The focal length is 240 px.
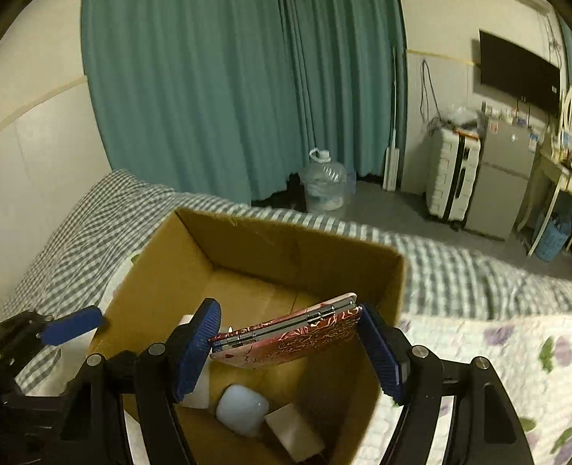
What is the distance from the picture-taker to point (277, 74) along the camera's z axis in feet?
4.993

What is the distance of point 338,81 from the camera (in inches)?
62.90

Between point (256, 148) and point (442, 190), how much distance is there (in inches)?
50.12

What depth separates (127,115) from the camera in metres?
0.759

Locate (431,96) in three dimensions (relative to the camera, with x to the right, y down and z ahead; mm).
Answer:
(1052, -1001, 1260)

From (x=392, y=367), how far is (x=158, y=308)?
22.9 centimetres

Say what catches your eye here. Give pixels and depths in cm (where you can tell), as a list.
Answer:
- water jug (324, 183)
- small white box (295, 431): 13.2 cm
- open cardboard box (164, 275): 21.8 cm
- floral quilt (499, 366)
- pale blue rounded case (242, 408): 16.4 cm
- red patterned compact mirror (289, 338)

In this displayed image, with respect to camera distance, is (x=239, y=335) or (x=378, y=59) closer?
(x=239, y=335)

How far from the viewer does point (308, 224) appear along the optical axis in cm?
36.7

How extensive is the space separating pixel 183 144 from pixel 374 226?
1.268 metres

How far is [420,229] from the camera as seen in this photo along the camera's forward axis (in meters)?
1.415

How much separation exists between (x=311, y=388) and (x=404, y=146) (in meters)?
1.901

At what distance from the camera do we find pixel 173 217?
0.723 ft

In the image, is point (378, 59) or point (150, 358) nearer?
point (150, 358)

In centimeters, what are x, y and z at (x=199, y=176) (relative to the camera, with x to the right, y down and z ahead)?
(-48.1, -31.6, 123.2)

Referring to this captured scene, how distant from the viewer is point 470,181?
1.101m

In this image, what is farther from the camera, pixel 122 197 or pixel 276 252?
pixel 122 197

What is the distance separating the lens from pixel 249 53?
1.203 metres
